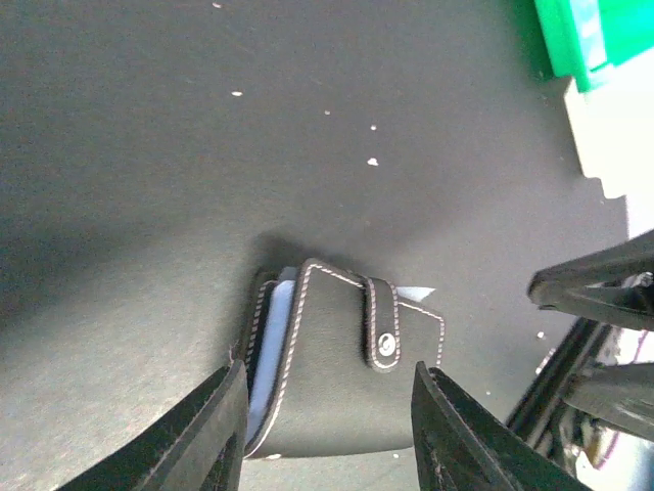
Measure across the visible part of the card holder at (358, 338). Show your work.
Physical size ~ 7.8 cm
Edges: (326, 455), (380, 279)
Apparent size = sqrt((380 - 326)**2 + (455 - 279)**2) = 184 px
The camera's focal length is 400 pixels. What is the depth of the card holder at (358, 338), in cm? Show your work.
Depth = focal length * physical size / apparent size = 400 * 7.8 / 184 = 17.0 cm
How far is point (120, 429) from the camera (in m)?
0.130
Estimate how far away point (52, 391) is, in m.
0.118
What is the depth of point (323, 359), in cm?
15.9
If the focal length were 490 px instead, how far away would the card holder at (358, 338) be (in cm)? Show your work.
Depth = focal length * physical size / apparent size = 490 * 7.8 / 184 = 20.8 cm
